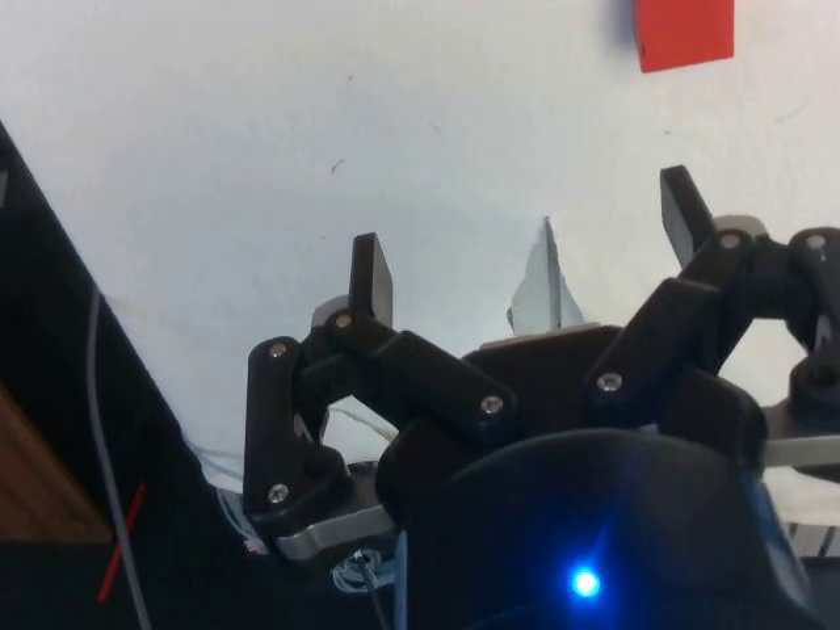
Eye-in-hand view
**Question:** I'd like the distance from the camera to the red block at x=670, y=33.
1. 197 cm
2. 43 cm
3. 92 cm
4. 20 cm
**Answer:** 2

